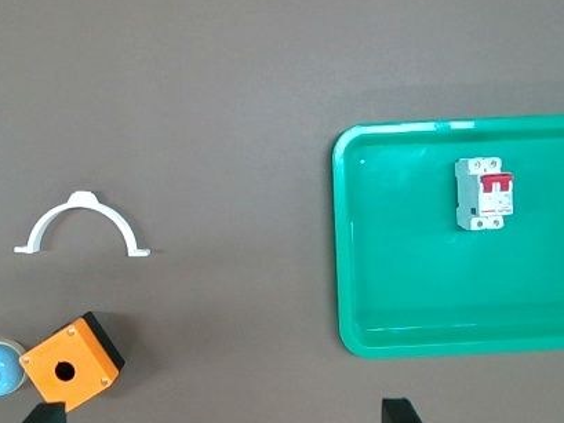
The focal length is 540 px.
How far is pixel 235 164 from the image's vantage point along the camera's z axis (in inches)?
24.08

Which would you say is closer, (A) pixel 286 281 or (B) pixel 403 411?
(B) pixel 403 411

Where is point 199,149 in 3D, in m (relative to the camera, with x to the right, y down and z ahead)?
(-0.095, -0.071, 0.609)

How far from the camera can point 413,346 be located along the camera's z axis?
0.61 m

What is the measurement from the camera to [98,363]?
1.821 ft

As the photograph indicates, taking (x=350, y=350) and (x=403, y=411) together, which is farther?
(x=350, y=350)

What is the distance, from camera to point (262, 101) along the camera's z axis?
608 mm

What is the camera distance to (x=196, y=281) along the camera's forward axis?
61.9 cm

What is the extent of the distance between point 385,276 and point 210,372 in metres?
0.24

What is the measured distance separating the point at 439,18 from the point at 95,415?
61.2 cm

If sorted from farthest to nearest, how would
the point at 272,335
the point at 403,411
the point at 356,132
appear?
the point at 272,335 → the point at 356,132 → the point at 403,411

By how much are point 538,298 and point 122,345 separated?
493 mm

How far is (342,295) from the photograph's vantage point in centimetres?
60.7

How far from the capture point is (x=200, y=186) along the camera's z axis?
61.2 centimetres

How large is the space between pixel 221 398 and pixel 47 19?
48.2 cm

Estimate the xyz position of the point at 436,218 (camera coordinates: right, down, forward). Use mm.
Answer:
(178, 8, 626)

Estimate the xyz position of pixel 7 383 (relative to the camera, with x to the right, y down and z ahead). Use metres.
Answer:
(-0.309, 0.194, 0.583)

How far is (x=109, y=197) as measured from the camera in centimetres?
60.8

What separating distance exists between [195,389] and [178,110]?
32.7cm

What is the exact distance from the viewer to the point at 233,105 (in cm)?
60.7

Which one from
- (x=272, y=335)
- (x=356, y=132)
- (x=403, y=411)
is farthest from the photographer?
(x=272, y=335)

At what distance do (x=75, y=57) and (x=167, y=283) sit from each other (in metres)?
0.28

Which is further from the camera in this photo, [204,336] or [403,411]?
[204,336]
